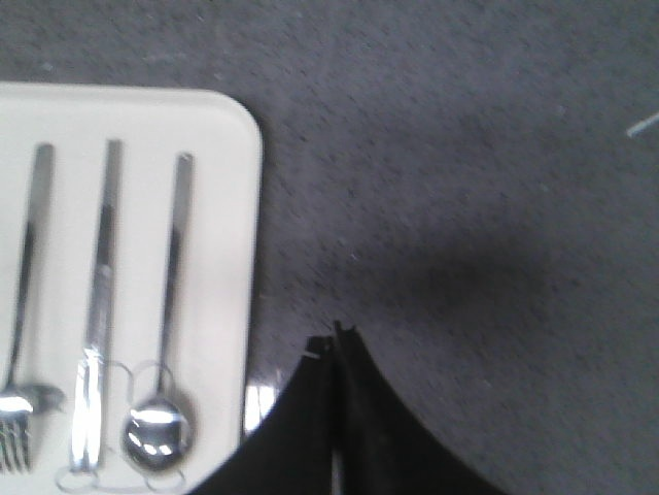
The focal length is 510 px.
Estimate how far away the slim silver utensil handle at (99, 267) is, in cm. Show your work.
Physical span ≈ 18.2 cm
Opposite edges: (83, 471), (110, 141)
Span in the image = √((110 - 83)² + (471 - 141)²) = 331 px
Distance = focal length · physical span / span in the image = 510 · 18.2 / 331 = 28.0 cm
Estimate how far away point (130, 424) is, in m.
0.278
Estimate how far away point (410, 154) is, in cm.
30.6
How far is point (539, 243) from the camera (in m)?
0.304
